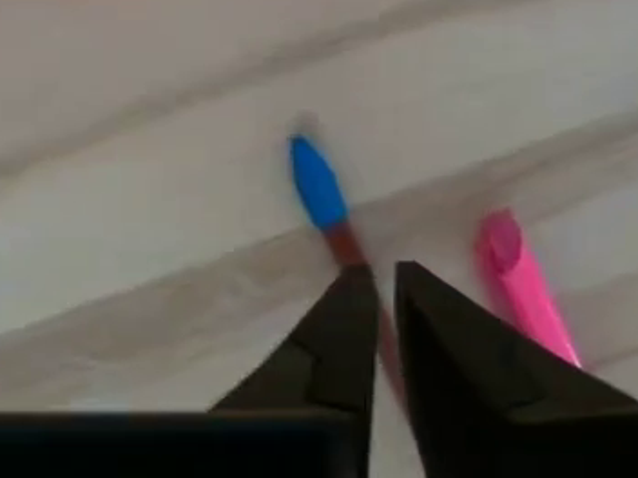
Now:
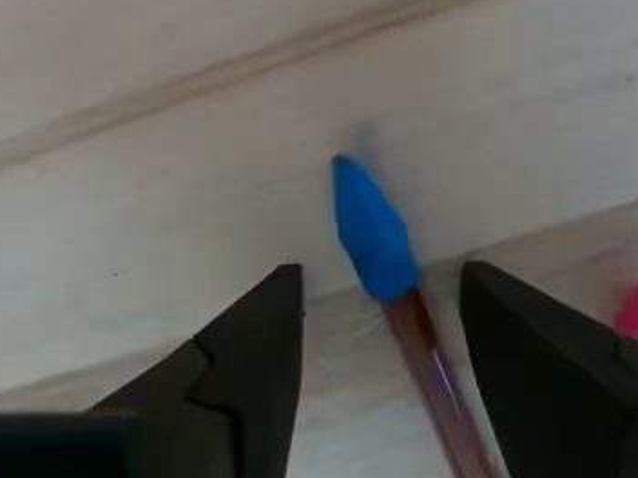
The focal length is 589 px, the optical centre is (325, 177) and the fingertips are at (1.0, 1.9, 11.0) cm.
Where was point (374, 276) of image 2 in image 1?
[318, 213]
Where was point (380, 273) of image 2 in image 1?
[322, 211]
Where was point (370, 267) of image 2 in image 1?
[316, 207]
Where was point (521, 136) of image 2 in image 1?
[411, 120]
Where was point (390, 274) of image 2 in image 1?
[328, 211]
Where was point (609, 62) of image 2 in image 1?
[461, 75]
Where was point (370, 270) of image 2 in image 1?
[316, 210]
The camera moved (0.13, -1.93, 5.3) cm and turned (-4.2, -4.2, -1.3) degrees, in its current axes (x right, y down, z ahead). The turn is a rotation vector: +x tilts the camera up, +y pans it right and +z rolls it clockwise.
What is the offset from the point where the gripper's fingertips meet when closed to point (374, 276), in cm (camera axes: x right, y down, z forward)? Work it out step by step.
Match in image 1: (318, 213)
Lens distortion: small
Corrected for the turn = (318, 213) rotated by (4.2, 4.2, 1.3) degrees = (361, 170)
Disparity in y = 170 − 276 = -106 px
Pixels from centre = 170 − 177 = -7 px
Depth = (focal length × move down − pixels from centre × move ahead) ÷ disparity = (589 × (-1.93) − (-7) × 5.3) ÷ (-106) = (-1136.77 − (-37.1)) ÷ (-106) = -1099.67 ÷ (-106) = 10.4 cm
Right of the camera = (x − centre x) × depth ÷ focal length = (374 − 325) × 10.4 ÷ 589 = 0.9 cm
Down from the camera = (y − centre y) × depth ÷ focal length = (276 − 177) × 10.4 ÷ 589 = 1.7 cm
Offset = (right, down, depth) − fingertips = (0.9, 1.7, 10.4) − (1.0, 1.9, 11.0) = (-0.1, -0.2, -0.6) cm
If I closed now, would that point be between the fingertips? yes
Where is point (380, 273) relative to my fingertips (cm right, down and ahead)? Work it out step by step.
Match in image 1: (322, 211)
Lens distortion: small
Corrected for the turn = (322, 211) rotated by (4.2, 4.2, 1.3) degrees = (365, 168)
Disparity in y = 168 − 273 = -105 px
Pixels from centre = 168 − 177 = -9 px
Depth = (focal length × move down − pixels from centre × move ahead) ÷ disparity = (589 × (-1.93) − (-9) × 5.3) ÷ (-105) = (-1136.77 − (-47.7)) ÷ (-105) = -1089.07 ÷ (-105) = 10.4 cm
Right of the camera = (x − centre x) × depth ÷ focal length = (380 − 325) × 10.4 ÷ 589 = 1.0 cm
Down from the camera = (y − centre y) × depth ÷ focal length = (273 − 177) × 10.4 ÷ 589 = 1.7 cm
Offset = (right, down, depth) − fingertips = (1.0, 1.7, 10.4) − (1.0, 1.9, 11.0) = (0.0, -0.2, -0.6) cm
If I closed now, would that point be between the fingertips? yes
